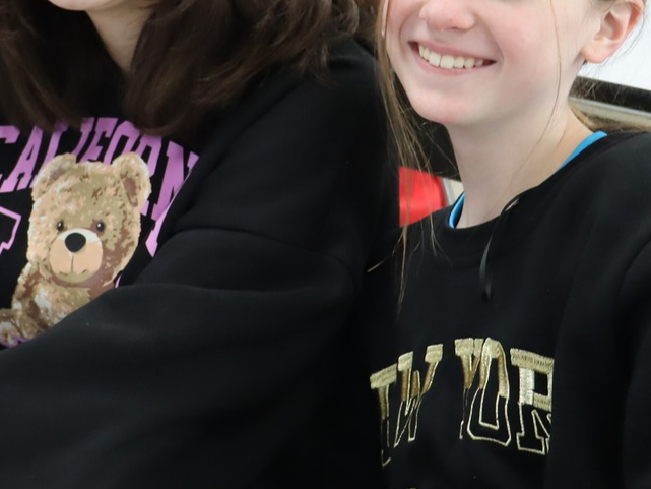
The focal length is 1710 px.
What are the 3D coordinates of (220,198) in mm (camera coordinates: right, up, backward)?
(-73, 32, -1189)

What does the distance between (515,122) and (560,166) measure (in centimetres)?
4

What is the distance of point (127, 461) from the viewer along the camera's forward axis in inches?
43.3

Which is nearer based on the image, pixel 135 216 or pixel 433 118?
pixel 433 118

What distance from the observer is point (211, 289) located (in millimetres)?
1141

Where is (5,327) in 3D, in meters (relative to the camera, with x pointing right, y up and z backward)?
(-0.25, -0.07, -1.33)

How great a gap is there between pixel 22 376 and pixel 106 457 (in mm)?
75

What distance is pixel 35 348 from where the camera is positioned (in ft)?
3.62

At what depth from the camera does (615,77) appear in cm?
185

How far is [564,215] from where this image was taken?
3.32ft

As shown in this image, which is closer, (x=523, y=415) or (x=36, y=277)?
(x=523, y=415)

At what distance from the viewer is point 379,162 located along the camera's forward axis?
1247 millimetres

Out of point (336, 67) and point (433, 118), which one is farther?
point (336, 67)

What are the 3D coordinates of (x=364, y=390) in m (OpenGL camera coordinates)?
(0.03, -0.10, -1.23)

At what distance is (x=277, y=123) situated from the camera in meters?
1.21

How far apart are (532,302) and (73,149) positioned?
46 cm

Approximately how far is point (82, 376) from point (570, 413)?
0.32 meters

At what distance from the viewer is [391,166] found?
50.0 inches

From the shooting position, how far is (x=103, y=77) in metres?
1.34

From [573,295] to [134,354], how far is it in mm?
302

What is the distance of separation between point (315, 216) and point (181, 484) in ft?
0.67
